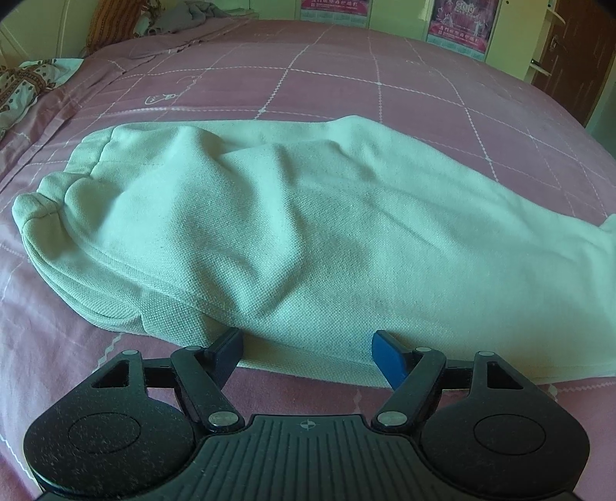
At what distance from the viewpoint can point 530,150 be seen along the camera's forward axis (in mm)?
351

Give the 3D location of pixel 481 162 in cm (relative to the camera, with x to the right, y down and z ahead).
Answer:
(22.0, -13.6, 30.6)

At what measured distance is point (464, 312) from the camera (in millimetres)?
171

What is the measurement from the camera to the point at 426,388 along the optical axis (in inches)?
2.96

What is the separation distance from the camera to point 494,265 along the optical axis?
0.642 ft

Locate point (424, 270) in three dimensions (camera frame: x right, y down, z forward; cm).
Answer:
(7.9, 0.1, 18.8)

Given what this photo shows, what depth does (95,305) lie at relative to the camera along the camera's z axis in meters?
0.145

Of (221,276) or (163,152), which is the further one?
(163,152)

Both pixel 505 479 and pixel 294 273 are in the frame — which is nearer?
pixel 505 479

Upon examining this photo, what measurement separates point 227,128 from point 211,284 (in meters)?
0.199

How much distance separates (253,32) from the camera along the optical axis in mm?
707

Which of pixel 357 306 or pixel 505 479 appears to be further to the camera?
pixel 357 306

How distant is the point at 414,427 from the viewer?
62 millimetres

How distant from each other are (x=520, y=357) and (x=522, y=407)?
0.135m

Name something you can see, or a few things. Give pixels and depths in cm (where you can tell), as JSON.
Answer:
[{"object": "pink checked bedspread", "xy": [346, 89], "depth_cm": 37.7}, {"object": "patterned pillow", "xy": [23, 89]}]

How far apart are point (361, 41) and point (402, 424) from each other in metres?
0.971

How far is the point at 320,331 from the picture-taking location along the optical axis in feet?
0.512

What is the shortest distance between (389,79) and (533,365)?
1.578 feet
